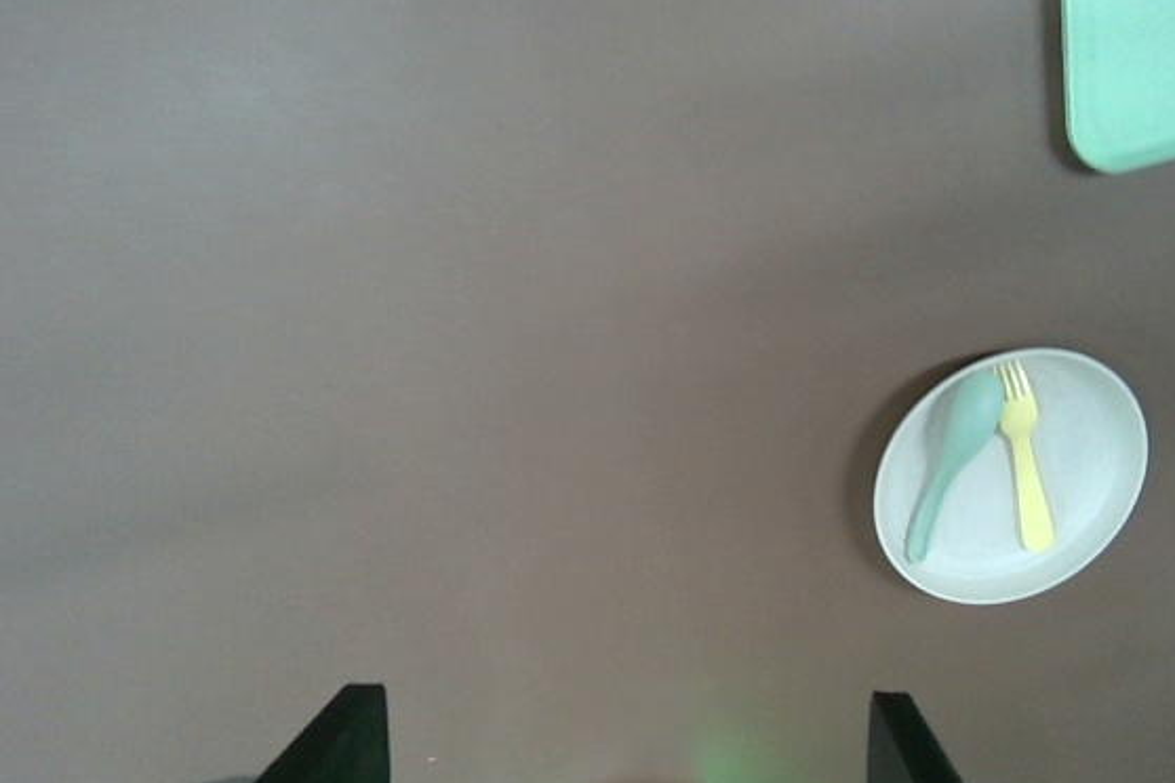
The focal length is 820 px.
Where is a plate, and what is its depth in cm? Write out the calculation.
Location: (1091, 426)
Endpoints: (908, 579), (1113, 373)
Size in the image = √((1113 - 908)² + (579 - 373)²) = 291 px
Physical size ≈ 20.0 cm
Depth = focal length · physical size / size in the image = 820 · 20.0 / 291 = 56.4 cm
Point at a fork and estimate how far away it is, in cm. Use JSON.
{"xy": [1022, 409], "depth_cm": 55.5}
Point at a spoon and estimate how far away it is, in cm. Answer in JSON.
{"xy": [976, 400], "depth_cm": 54.7}
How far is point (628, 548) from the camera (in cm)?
58.5
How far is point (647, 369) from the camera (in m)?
0.533
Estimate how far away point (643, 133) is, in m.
0.476
